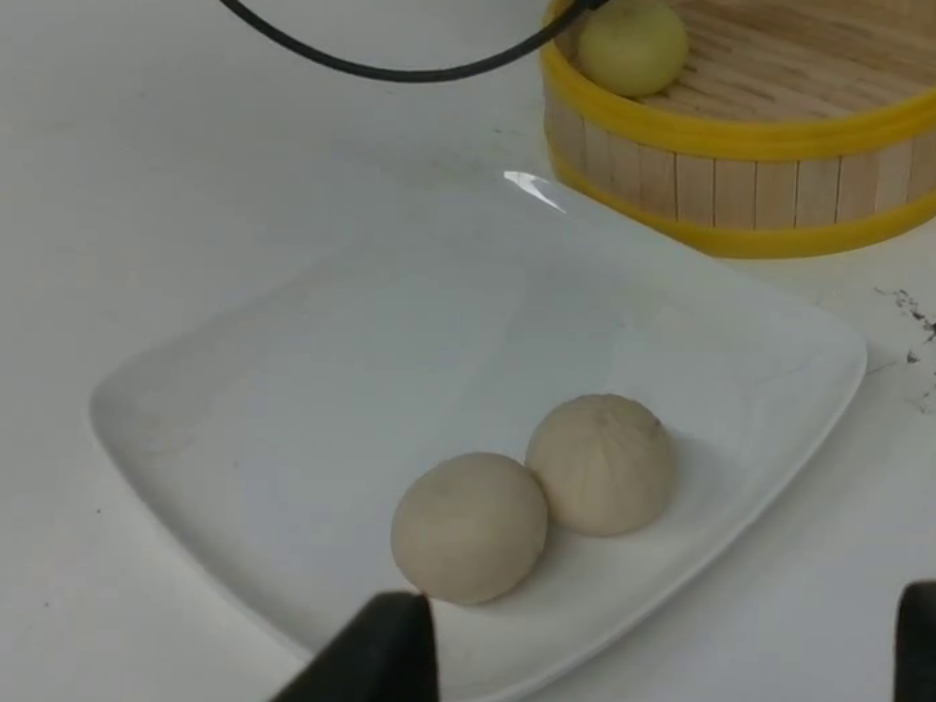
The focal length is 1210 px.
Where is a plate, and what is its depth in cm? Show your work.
Pixel: (519, 304)
Edge pixels: (231, 597), (717, 263)
Size in pixels = √((717 - 231)² + (597 - 263)²) = 590 px
True size ≈ 23.5 cm
Depth = focal length × true size / size in pixels = 1210 × 23.5 / 590 = 48.2 cm
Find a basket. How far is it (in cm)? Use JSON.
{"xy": [804, 147], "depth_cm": 51.3}
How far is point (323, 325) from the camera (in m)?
0.525
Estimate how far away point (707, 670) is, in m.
0.384
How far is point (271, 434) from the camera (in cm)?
47.4
